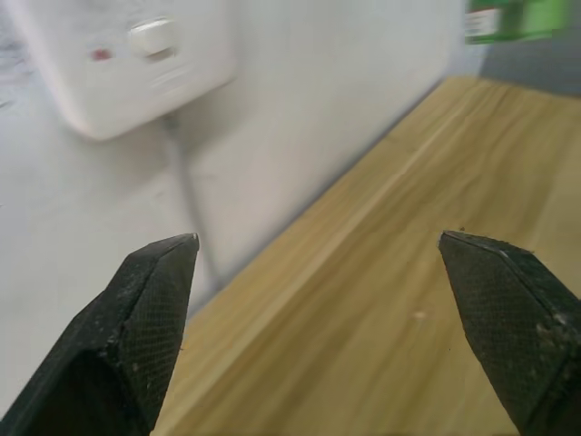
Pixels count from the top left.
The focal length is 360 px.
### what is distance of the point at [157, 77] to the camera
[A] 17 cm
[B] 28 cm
A

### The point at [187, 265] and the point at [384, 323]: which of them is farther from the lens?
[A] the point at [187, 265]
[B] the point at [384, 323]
B

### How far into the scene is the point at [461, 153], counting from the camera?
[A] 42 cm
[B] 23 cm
A

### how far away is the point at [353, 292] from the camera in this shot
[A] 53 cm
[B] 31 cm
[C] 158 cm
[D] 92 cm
B

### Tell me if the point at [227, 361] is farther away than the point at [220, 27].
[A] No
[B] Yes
B

